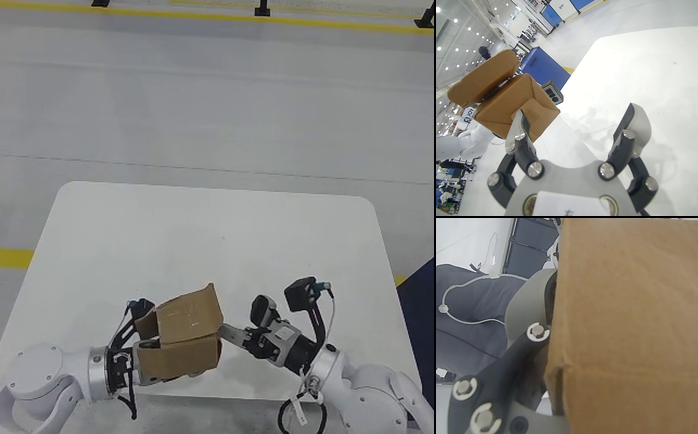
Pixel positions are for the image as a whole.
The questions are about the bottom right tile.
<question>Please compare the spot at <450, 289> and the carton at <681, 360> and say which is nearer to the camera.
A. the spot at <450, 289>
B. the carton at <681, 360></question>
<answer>B. the carton at <681, 360></answer>
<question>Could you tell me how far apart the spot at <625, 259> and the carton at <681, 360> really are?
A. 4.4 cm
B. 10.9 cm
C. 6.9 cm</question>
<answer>A. 4.4 cm</answer>
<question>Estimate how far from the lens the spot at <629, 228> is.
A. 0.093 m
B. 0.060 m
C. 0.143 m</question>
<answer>A. 0.093 m</answer>
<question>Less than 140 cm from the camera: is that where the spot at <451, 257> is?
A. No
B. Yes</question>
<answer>A. No</answer>
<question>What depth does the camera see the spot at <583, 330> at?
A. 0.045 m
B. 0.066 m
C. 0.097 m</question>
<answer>B. 0.066 m</answer>
